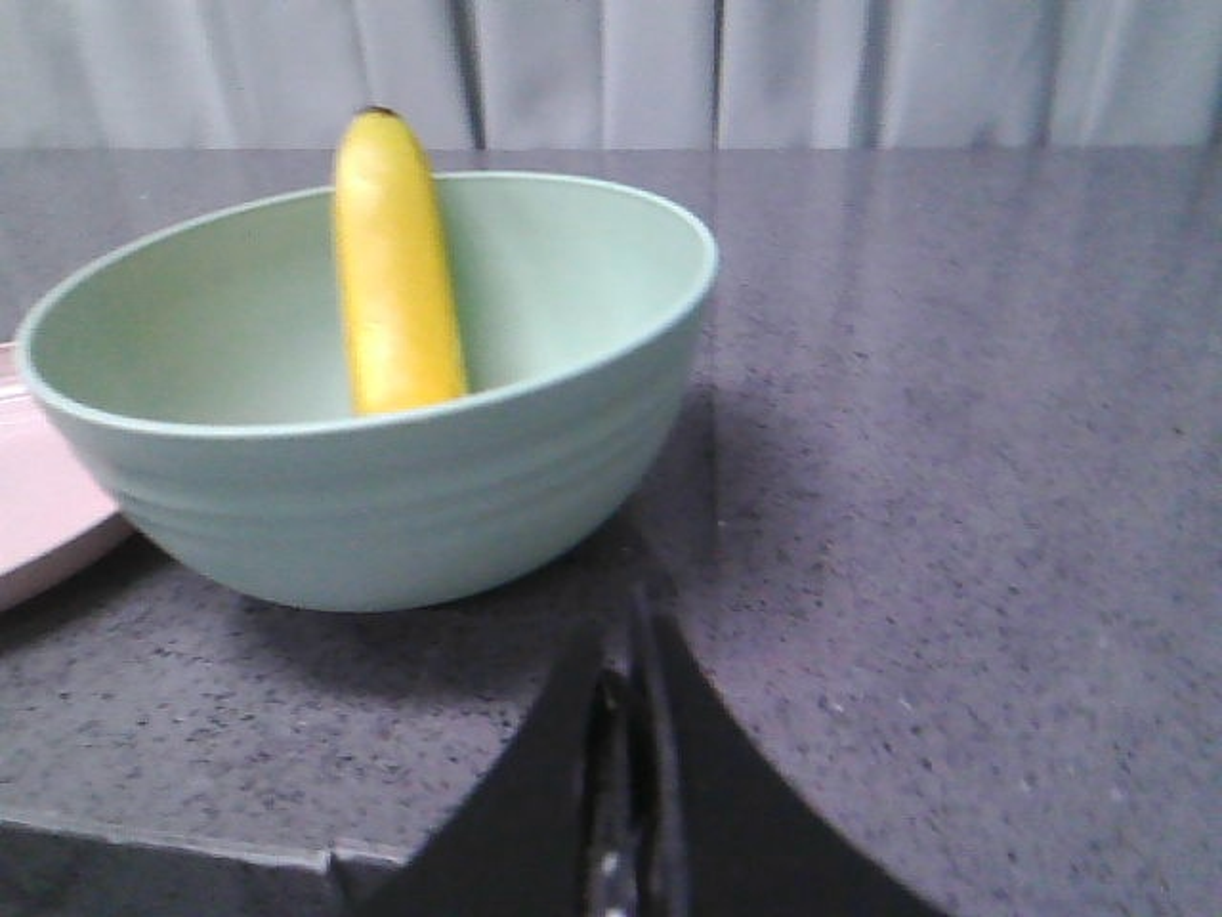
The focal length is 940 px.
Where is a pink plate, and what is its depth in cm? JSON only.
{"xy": [65, 511], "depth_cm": 35.1}
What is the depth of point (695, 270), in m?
0.285
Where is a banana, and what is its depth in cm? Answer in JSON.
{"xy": [392, 266], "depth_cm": 32.1}
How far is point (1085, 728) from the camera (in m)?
0.241
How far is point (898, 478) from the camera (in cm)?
34.0
